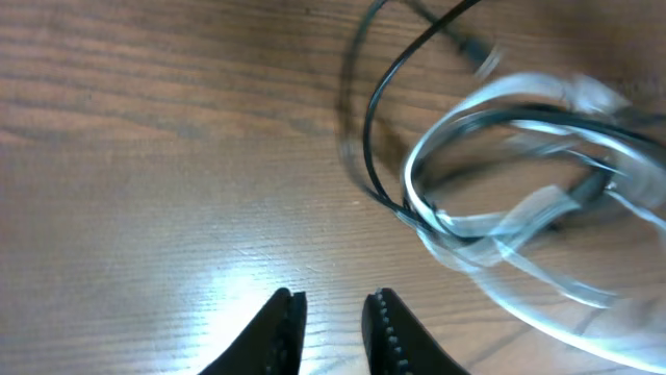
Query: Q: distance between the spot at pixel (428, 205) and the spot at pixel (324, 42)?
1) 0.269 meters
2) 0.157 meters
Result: 2
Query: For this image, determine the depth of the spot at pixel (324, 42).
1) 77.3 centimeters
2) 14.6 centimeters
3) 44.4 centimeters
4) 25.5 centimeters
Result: 4
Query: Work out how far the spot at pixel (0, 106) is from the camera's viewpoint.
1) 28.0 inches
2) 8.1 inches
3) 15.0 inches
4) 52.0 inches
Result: 2
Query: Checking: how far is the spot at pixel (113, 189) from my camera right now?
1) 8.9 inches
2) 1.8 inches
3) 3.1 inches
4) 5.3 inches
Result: 1
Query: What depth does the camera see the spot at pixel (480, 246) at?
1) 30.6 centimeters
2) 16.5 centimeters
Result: 1
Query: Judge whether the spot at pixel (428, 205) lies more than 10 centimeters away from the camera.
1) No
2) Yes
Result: 2
